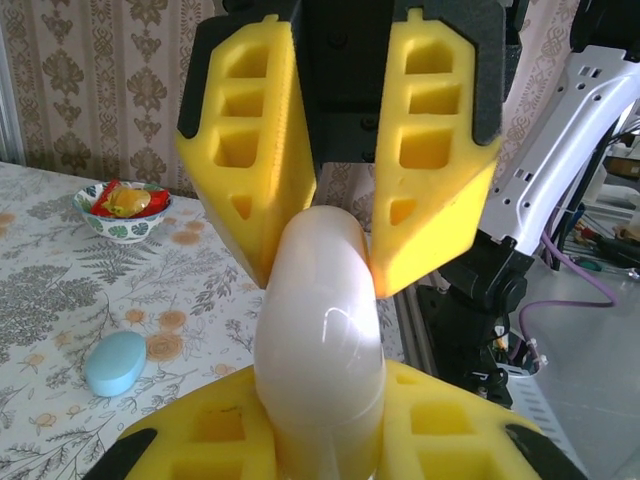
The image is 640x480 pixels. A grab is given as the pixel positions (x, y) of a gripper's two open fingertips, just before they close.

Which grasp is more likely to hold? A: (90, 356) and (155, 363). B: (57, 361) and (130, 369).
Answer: A

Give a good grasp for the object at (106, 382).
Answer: [[82, 364], [153, 374]]

